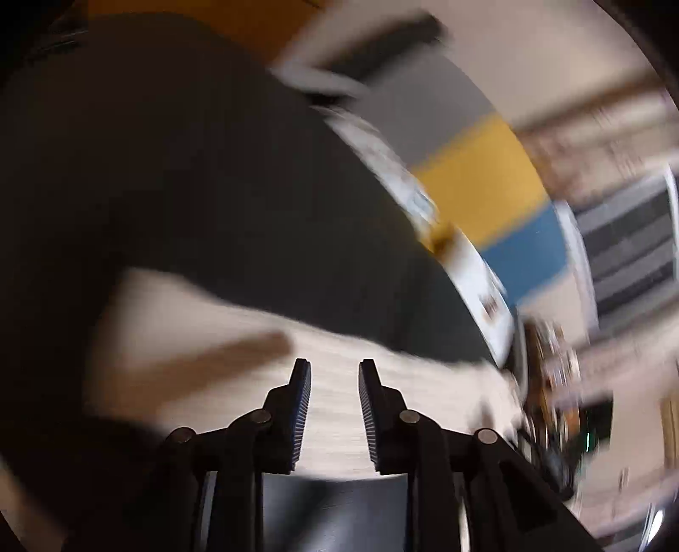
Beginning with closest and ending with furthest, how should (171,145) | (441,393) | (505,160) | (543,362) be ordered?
(171,145)
(441,393)
(505,160)
(543,362)

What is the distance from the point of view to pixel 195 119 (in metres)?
0.198

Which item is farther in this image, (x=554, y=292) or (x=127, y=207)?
(x=554, y=292)

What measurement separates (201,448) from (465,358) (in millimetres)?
408

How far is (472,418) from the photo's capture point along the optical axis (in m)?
0.303

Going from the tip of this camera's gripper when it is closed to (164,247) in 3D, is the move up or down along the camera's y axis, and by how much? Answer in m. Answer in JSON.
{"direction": "up", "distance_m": 0.067}

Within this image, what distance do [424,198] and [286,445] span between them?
32.59 inches

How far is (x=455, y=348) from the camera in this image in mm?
363

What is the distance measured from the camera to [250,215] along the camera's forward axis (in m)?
0.207

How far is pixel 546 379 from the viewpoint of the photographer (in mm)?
1053

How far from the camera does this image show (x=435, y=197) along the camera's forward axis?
88.2 centimetres

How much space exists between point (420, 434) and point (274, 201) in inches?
8.82

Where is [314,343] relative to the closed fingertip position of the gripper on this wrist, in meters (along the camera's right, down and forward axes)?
(-0.015, 0.002, 0.066)

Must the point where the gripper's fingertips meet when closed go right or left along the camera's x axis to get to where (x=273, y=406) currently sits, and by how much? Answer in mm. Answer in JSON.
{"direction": "left", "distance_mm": 22}

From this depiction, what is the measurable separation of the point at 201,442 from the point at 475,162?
3.410ft

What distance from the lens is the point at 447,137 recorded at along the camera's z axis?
75.0 cm

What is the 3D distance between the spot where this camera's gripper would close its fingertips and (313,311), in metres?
0.084

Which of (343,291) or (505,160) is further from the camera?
(505,160)

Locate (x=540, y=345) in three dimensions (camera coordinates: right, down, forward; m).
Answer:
(1.209, 0.293, 1.159)

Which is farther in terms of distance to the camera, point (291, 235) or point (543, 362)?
point (543, 362)

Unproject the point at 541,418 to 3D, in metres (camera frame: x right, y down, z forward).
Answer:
(1.260, 0.745, 1.077)

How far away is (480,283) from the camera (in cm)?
82.5

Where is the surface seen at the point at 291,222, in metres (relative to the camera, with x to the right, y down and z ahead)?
(-0.040, -0.068, 0.235)

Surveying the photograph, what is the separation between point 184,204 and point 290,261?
0.101 meters

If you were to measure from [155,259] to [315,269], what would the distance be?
0.134 meters

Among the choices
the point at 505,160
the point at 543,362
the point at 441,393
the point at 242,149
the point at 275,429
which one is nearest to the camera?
the point at 275,429

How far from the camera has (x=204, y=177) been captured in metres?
0.188
